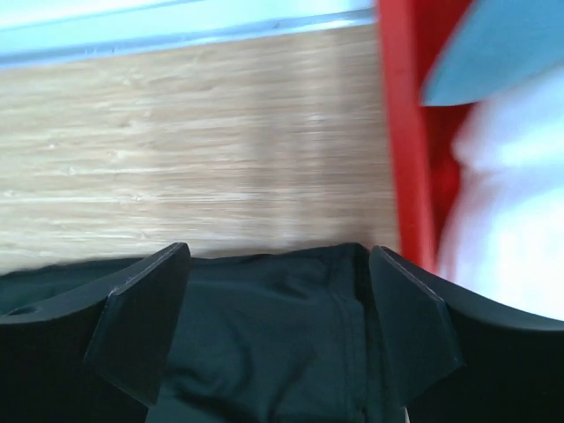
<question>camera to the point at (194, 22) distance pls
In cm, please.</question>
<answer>The range from the camera to the point at (194, 22) is 23.8 cm.</answer>
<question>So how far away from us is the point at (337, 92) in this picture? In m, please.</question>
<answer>Measured from the camera, the point at (337, 92) is 0.225 m away.</answer>
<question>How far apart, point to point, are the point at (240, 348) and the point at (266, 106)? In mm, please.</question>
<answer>Straight-line distance, the point at (240, 348) to the point at (266, 106): 173 mm.</answer>
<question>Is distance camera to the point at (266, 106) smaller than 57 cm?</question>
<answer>yes</answer>
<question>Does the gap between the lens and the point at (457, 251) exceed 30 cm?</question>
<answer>no</answer>
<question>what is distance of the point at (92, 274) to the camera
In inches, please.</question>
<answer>Relative to the camera, the point at (92, 274) sits at a depth of 10.8 in.</answer>
